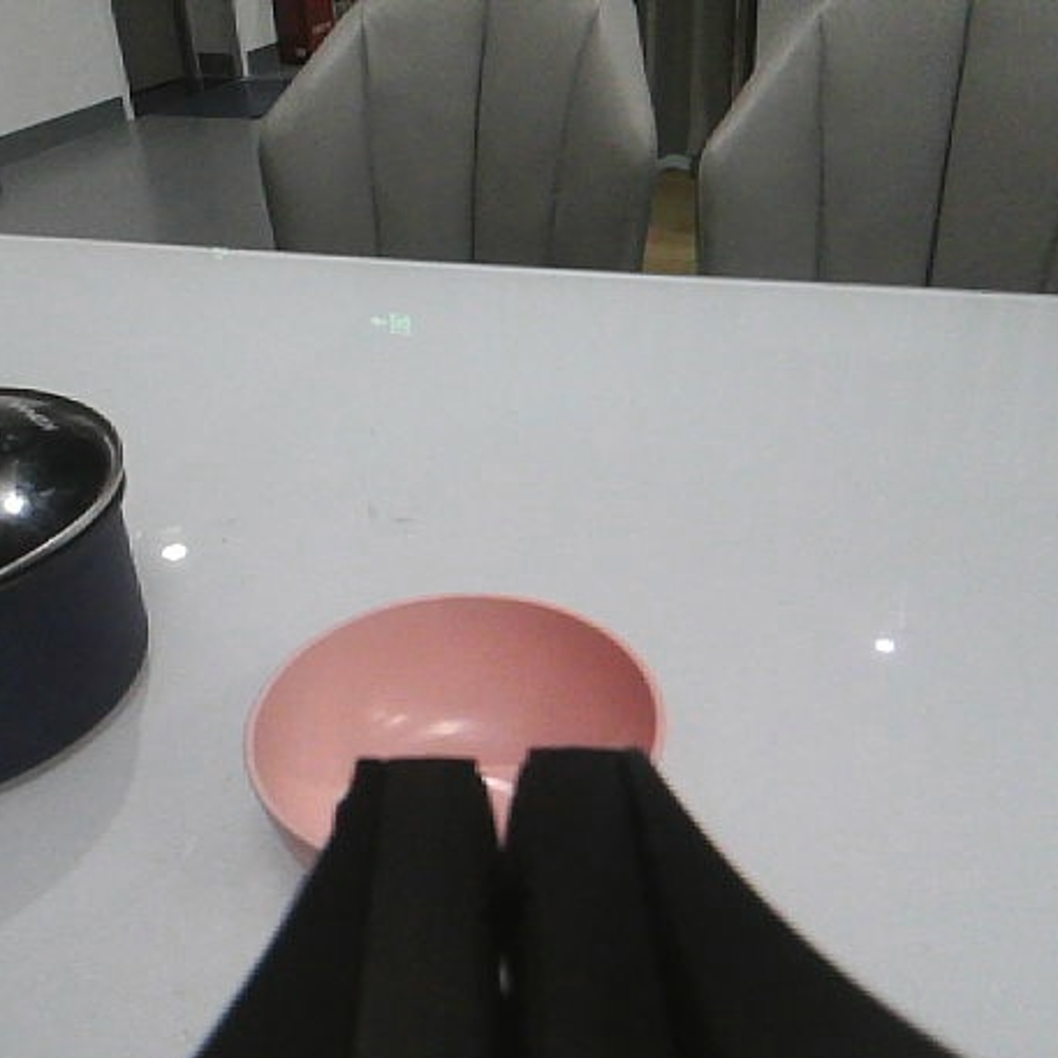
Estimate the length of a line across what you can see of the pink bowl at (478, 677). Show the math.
Physical size ≈ 13.6 cm
Opposite edges: (246, 746), (653, 683)
Size in pixels = √((653 - 246)² + (746 - 683)²) = 412 px
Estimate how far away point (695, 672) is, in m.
0.472
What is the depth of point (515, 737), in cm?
42.0
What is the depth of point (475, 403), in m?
0.713
